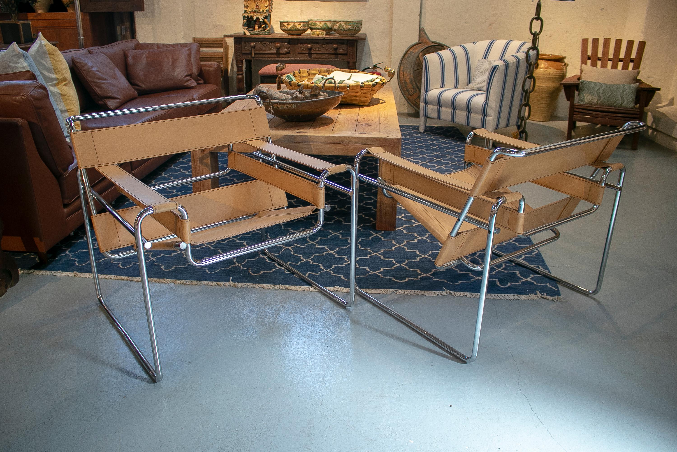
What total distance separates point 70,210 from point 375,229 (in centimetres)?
148

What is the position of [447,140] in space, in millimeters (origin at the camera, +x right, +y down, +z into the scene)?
(976, -771, 4492)

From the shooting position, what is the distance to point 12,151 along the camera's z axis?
200 cm

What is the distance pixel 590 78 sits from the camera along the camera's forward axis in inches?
177

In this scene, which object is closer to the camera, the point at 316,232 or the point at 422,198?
the point at 422,198

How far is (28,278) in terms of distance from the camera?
83.3 inches

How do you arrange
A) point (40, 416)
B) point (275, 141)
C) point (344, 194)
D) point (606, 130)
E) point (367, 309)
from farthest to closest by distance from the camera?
point (606, 130)
point (344, 194)
point (275, 141)
point (367, 309)
point (40, 416)

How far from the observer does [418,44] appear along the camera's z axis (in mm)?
5297

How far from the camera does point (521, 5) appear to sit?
5379mm

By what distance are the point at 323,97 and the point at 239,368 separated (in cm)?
144

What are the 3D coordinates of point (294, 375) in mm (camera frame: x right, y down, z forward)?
(-141, 474, 1595)

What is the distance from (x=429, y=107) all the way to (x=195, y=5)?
3005mm

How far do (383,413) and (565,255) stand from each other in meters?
1.40

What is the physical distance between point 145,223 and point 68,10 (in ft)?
14.8

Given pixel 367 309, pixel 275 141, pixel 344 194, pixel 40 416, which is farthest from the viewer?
pixel 344 194

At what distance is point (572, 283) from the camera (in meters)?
2.11

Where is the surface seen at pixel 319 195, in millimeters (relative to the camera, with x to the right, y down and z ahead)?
(-65, -102, 1694)

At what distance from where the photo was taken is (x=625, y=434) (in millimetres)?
1383

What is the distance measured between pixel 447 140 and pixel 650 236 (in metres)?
2.17

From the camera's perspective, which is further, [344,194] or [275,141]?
[344,194]

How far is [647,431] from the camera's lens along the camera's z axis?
1.39m

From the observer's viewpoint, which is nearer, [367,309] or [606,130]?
[367,309]

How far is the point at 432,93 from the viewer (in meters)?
4.62
